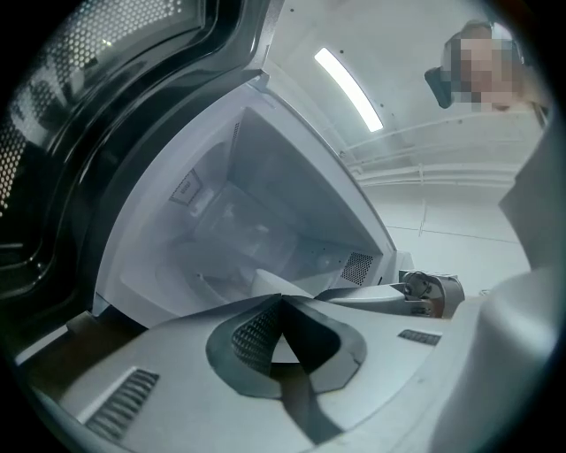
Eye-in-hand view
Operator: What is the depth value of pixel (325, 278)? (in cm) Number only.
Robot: 26.7
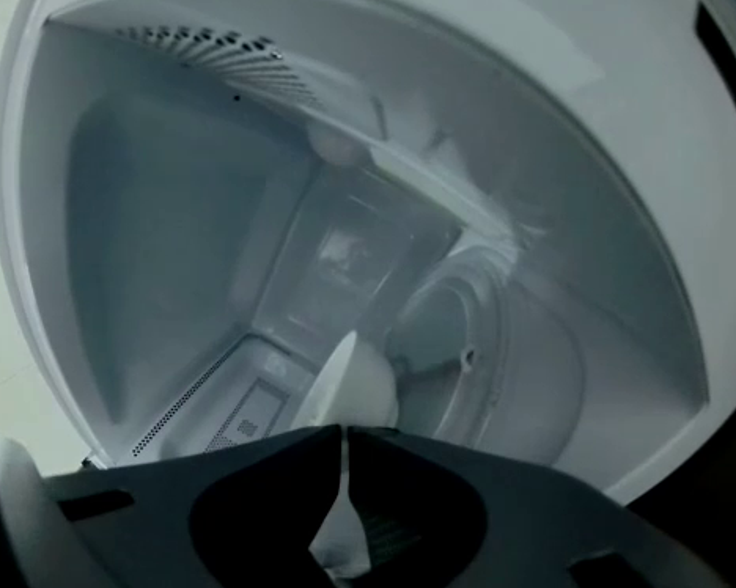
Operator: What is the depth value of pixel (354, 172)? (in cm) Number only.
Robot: 25.5
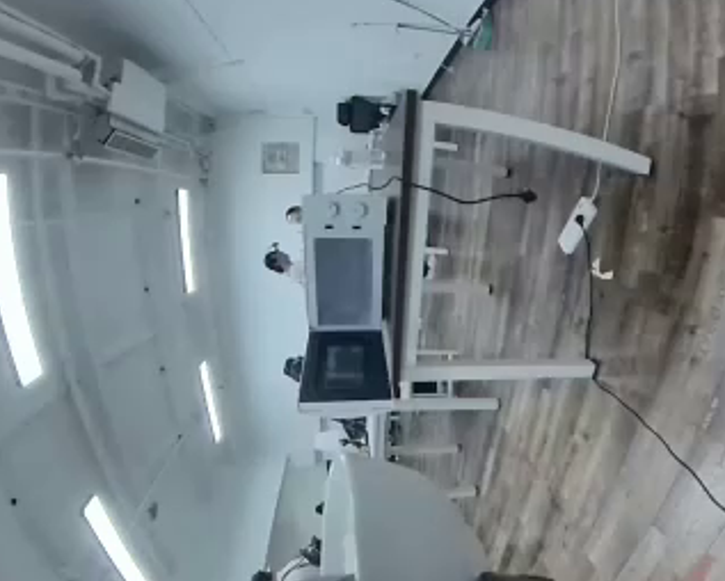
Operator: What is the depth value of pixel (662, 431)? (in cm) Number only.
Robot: 70.1
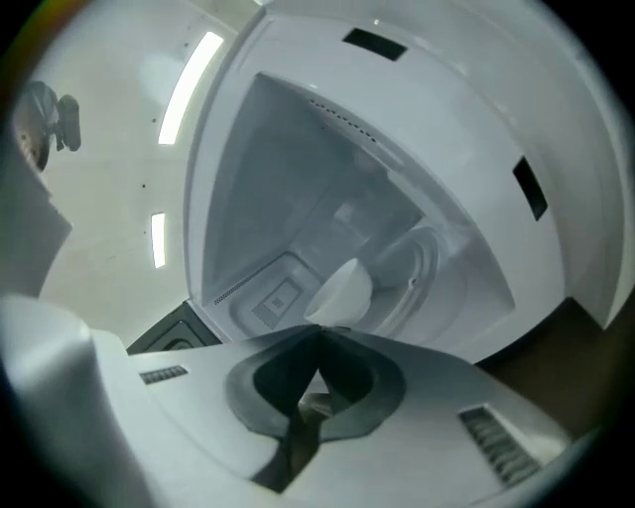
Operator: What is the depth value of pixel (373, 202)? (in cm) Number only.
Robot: 30.3
